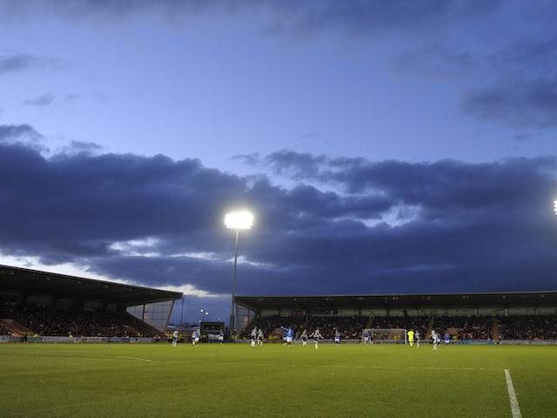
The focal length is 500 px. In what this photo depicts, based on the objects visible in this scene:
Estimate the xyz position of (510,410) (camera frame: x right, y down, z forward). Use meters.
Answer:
(3.85, 3.35, 8.32)

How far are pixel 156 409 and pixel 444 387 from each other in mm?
6858

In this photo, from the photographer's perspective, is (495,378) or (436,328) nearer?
(495,378)

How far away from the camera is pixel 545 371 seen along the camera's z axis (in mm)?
17266

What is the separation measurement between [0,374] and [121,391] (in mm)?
5761

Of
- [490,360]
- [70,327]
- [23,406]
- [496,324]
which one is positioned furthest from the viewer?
[496,324]

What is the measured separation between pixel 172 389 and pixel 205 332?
6592 cm

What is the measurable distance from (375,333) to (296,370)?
60703mm

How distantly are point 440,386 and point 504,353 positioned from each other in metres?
25.5

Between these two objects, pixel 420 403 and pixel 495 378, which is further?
pixel 495 378

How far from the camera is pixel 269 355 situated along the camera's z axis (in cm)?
2850

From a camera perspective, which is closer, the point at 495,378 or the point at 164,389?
the point at 164,389

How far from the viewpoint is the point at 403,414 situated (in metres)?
7.82

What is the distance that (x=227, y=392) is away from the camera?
1042 cm

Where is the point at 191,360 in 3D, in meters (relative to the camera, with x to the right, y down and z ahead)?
(-3.82, 6.63, 21.88)

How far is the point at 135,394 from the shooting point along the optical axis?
988 centimetres

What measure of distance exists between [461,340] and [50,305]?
5753cm

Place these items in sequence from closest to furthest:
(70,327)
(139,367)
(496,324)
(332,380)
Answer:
(332,380) → (139,367) → (70,327) → (496,324)

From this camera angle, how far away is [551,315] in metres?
74.7

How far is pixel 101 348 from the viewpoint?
35.9 meters

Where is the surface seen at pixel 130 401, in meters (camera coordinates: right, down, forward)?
(-2.59, 3.39, 8.81)

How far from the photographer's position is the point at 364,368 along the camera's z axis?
17.7 m

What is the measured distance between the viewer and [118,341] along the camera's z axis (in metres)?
60.4
